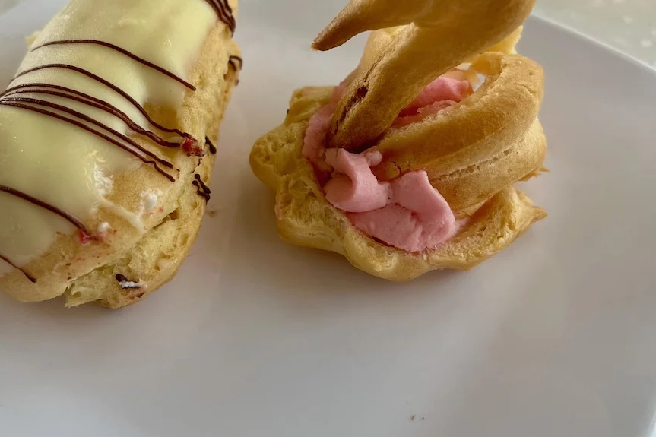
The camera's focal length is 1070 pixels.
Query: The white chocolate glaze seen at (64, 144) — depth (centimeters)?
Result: approx. 21.1 cm
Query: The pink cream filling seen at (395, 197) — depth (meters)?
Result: approx. 0.227 m
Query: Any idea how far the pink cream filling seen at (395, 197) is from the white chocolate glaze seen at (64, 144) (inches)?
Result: approx. 2.8 in
